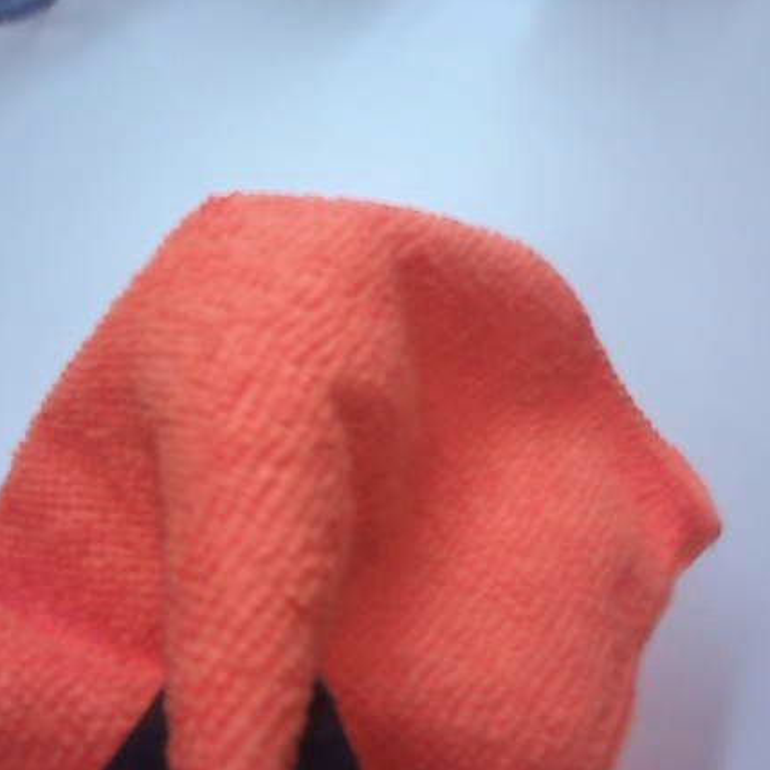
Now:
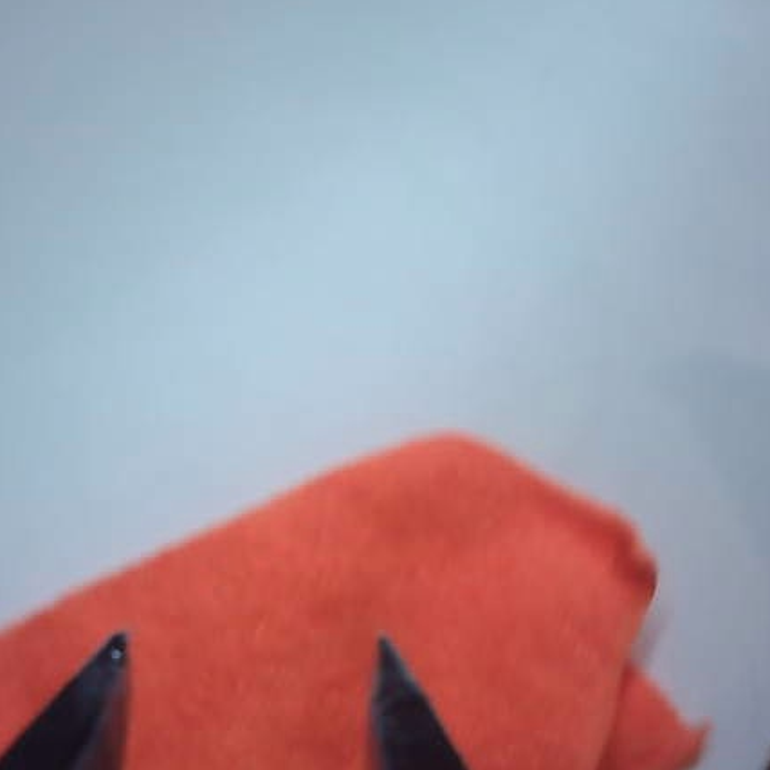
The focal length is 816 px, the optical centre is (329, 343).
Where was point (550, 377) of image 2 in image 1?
out of view
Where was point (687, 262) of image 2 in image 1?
[658, 698]
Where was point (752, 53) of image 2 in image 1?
[654, 255]
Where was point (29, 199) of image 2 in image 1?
out of view
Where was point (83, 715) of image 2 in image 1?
on the gripper
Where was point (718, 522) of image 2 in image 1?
out of view
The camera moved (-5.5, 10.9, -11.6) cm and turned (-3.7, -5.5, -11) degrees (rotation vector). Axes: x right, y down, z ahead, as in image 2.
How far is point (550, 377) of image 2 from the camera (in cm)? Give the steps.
Match in image 1: out of view, so can't triangulate
Depth by eye ≈ 26.1 cm
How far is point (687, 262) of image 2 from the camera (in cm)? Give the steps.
Match in image 1: (658, 698)
Lens distortion: small
Without the rotation = (658, 698) rotated by (3.7, 5.5, 11) degrees = (670, 714)
Disparity in y = 714 - 262 = 452 px
Pixels from centre = 714 - 343 = 371 px
Depth = (focal length × move down - pixels from centre × move ahead) / disparity = (816 × 10.9 - 371 × (-11.6)) / 452 = (8894.4 - (-4303.6)) / 452 = 13198 / 452 = 29.2 cm
